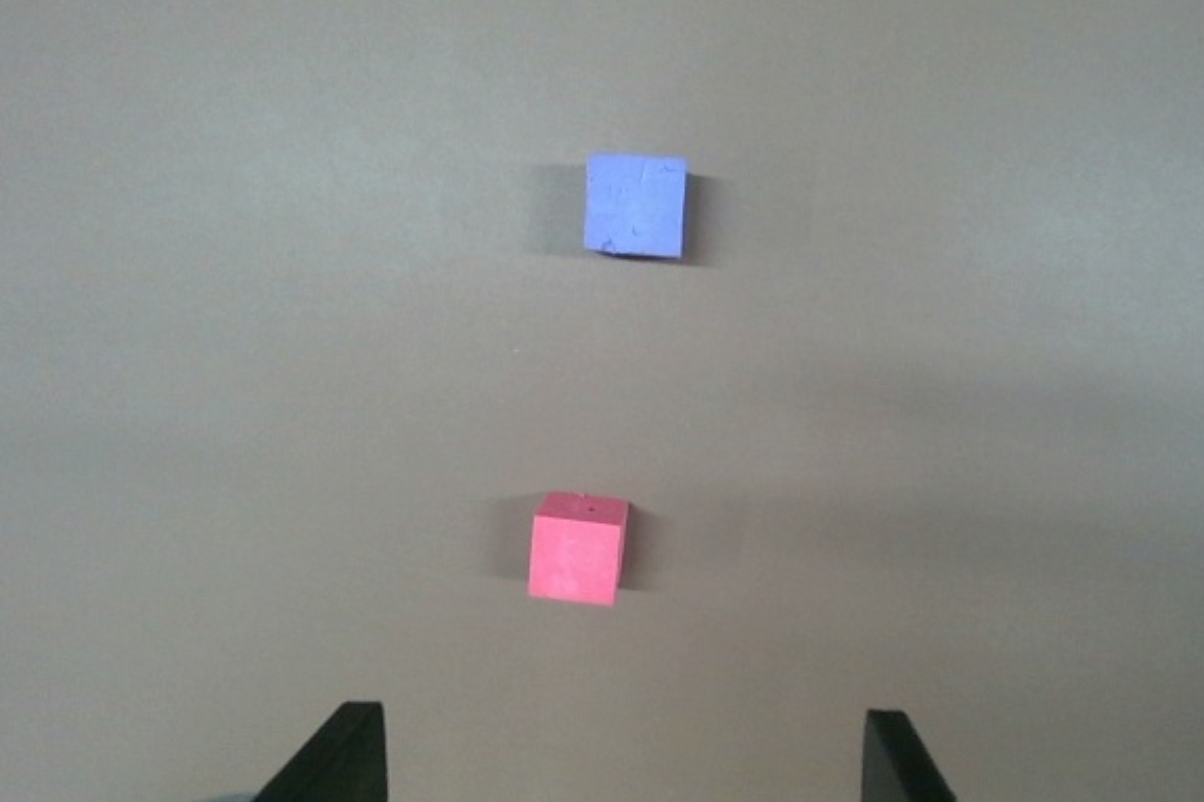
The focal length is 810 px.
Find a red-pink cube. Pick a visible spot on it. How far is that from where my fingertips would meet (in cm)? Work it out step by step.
Where the fingertips would meet: at (625, 755), depth ~ 16.4 cm
Red-pink cube: at (578, 528), depth ~ 55.2 cm
Forward = object depth - fingertip depth = 55.2 - 16.4 = 38.8 cm
Right of the fingertips ~ -5.6 cm
Down from the fingertips ~ -0.8 cm
Straight-line distance = sqrt(forward**2 + right**2 + down**2) = sqrt(38.8**2 + (-5.6)**2 + (-0.8)**2) = 39.2 cm
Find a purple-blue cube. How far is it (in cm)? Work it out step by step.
Position in the image: (635, 193)
Edges: (633, 254), (637, 155)
Apparent size = sqrt((637 - 633)**2 + (254 - 155)**2) = 99 px
Physical size ~ 6.0 cm
Distance from the camera = focal length * physical size / apparent size = 810 * 6.0 / 99 = 49.1 cm
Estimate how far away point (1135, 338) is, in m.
0.576
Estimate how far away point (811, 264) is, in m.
0.569
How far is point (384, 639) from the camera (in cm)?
63.4
